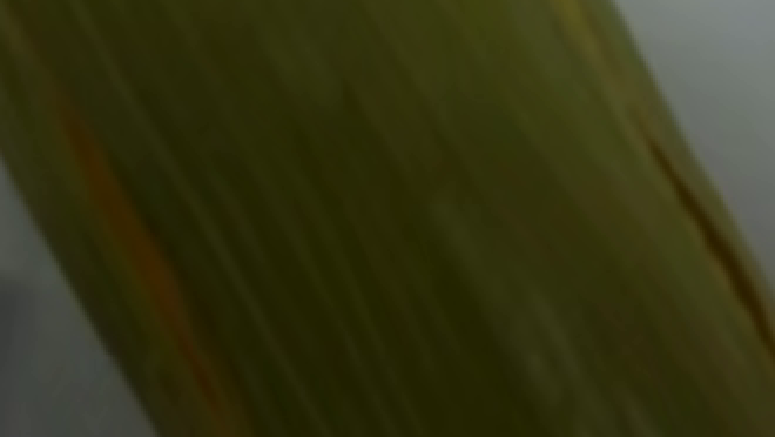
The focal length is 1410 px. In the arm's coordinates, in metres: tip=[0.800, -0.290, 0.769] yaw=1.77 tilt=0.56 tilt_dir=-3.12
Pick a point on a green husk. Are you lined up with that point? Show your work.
Green husk: at (376, 205)
Where the gripper would land: (542, 388)
Offset right in the image: about -0.014 m
Offset up in the image: about 0.015 m
Image right, in the arm's axes = (cos(yaw), sin(yaw)) = (cos(1.77), sin(1.77)) = (-0.198, 0.980)
Image up, in the arm's axes = (-sin(yaw), cos(yaw)) = (-0.980, -0.198)
Move = offset right * image right + offset up * image up = -0.014 * (-0.198, 0.980) + 0.015 * (-0.980, -0.198) = (-0.012, -0.017) m
Target = tip + move = (0.800, -0.290) + (-0.012, -0.017) = (0.788, -0.307) m
Length of the move = sqrt((-0.012)^2 + (-0.017)^2) = 0.021 m
Lined up (within 0.02 m)? 0.021 >= 0.02, so no
